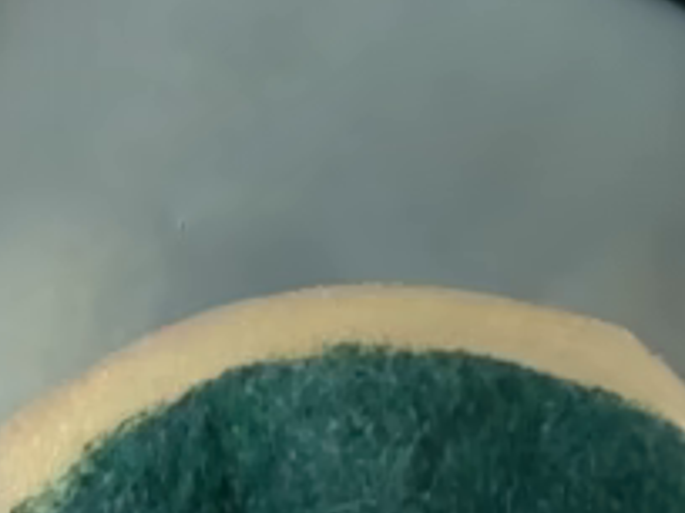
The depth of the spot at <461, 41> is 203 mm.
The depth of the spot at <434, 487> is 80 mm.
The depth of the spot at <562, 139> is 202 mm.
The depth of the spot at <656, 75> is 206 mm.
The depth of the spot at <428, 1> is 204 mm.
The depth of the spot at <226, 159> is 194 mm.
